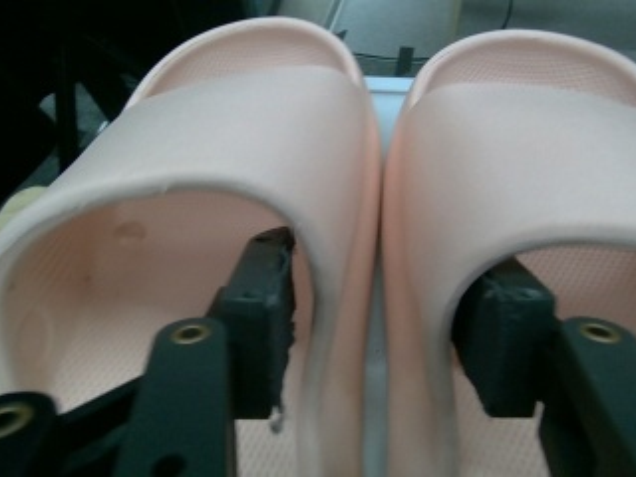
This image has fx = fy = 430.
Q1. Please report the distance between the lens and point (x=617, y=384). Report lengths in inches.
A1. 2.3 in or so.

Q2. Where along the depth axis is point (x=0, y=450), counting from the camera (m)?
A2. 0.053 m, roughly.

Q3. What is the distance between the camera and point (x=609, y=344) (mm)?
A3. Its depth is about 65 mm.

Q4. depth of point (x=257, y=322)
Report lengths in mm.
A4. About 75 mm from the camera.

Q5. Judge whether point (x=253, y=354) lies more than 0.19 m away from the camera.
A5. No

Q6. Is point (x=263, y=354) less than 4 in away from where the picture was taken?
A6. Yes

